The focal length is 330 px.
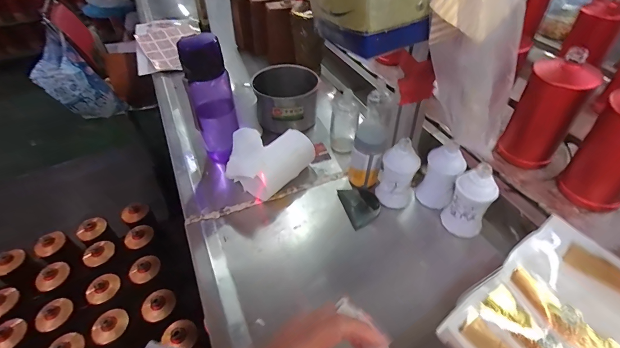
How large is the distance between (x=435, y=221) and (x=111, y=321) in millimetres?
829

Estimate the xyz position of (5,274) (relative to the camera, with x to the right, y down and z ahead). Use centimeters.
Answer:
(-89.2, 29.5, 96.9)

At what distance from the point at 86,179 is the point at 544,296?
1780 millimetres

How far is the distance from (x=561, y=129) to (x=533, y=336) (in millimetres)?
338

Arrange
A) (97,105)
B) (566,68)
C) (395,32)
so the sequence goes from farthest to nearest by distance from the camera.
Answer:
(97,105) > (566,68) > (395,32)

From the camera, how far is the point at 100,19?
219.7 centimetres

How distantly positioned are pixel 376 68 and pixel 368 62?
0.026 meters

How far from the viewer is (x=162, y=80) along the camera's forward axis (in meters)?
0.826

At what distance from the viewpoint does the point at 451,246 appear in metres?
0.553

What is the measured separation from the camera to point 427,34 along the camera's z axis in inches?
15.04

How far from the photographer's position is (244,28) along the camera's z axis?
3.166 feet

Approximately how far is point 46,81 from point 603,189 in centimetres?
140.2

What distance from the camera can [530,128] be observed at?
1.756 feet

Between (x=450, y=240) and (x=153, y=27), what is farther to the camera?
(x=153, y=27)

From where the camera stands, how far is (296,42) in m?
0.850

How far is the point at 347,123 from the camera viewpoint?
2.082ft

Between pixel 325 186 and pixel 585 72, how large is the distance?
42.1 cm

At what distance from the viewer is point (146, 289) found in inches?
35.94

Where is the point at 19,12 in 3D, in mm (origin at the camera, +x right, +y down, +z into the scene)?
(-1715, -953, 1953)

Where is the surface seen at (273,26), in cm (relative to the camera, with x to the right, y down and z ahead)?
(-10.2, -41.7, 93.3)

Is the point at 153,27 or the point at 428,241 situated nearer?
the point at 428,241

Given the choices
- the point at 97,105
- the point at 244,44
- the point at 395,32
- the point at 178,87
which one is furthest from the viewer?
the point at 97,105
